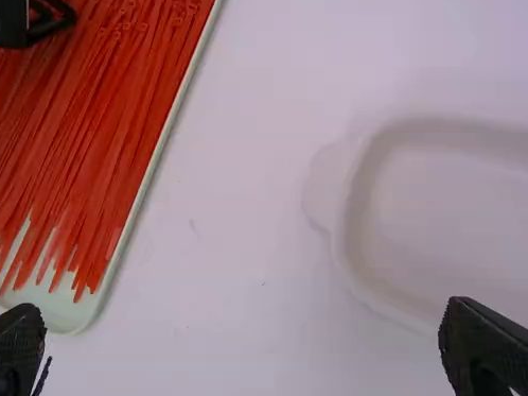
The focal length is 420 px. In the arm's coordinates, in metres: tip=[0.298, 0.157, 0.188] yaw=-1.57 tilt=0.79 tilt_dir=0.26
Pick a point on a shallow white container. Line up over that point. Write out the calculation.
Shallow white container: at (66, 315)
Spot straight below the gripper: (323, 308)
Offset right in the image ≈ -0.213 m
Offset up in the image ≈ -0.006 m
Image right, in the arm's axes = (cos(yaw), sin(yaw)) = (cos(-1.57), sin(-1.57)) = (0.001, -1.000)
Image up, in the arm's axes = (-sin(yaw), cos(yaw)) = (1.000, 0.001)
Move = offset right · image right + offset up · image up = -0.213 · (0.001, -1.000) + (-0.006) · (1.000, 0.001) = (-0.006, 0.213) m
Target = tip + move = (0.298, 0.157) + (-0.006, 0.213) = (0.292, 0.370) m
Distance to move = √((-0.006)² + 0.213²) = 0.213 m
Already lined up (within 0.02 m)? 0.213 ≥ 0.02, so no
